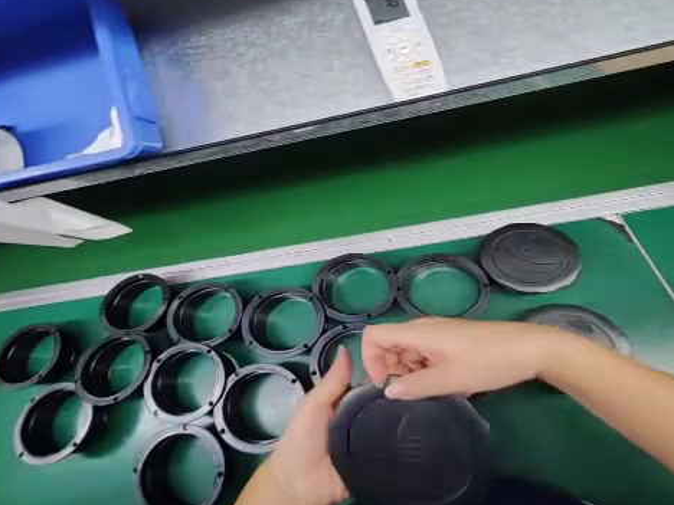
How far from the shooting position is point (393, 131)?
859 millimetres

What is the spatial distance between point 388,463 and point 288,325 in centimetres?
40.1

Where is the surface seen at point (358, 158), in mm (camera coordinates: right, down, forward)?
(45, -255, 912)

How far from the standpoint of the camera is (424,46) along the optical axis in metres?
0.354

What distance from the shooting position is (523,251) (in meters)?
0.611

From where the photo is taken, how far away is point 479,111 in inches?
31.92

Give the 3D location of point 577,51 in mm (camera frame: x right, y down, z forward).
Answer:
(204, -223, 349)

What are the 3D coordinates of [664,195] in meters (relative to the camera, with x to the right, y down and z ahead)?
(0.464, -0.108, 0.645)

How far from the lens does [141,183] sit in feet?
3.581

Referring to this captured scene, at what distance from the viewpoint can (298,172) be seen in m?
0.977

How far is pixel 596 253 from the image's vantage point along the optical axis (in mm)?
646

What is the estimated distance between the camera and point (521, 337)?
0.345 meters

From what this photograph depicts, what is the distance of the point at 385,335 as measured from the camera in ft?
1.243

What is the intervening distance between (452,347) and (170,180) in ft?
2.952
